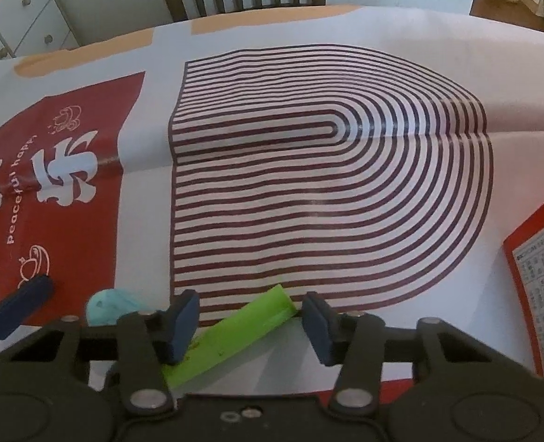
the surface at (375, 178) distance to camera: 0.20 m
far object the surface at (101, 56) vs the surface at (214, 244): the surface at (101, 56)
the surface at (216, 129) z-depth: 0.21 m
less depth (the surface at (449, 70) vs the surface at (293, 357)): the surface at (293, 357)
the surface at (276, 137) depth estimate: 0.21 m
